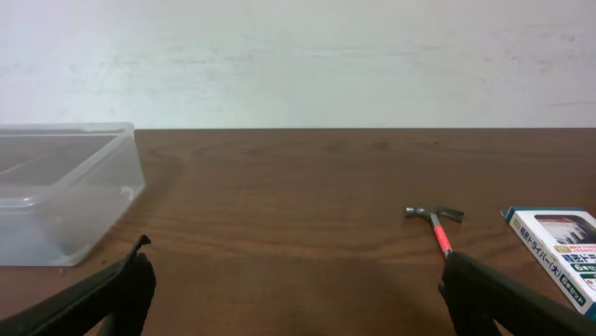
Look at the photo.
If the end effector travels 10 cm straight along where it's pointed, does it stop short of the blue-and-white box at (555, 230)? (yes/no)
Yes
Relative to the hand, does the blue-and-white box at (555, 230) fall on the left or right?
right
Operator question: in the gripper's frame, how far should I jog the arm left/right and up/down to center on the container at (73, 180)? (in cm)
left: 22.3 and down: 6.6
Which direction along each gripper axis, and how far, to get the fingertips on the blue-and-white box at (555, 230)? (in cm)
right: 27.1, down: 11.9 and forward: 18.8
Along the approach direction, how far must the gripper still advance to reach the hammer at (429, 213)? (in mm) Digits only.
241
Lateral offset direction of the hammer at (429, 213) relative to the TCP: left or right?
right
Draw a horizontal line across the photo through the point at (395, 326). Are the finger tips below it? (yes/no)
No
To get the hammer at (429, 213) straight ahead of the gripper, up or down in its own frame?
down
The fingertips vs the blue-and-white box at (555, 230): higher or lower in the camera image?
Lower
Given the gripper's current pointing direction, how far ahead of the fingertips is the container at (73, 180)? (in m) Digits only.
0.193
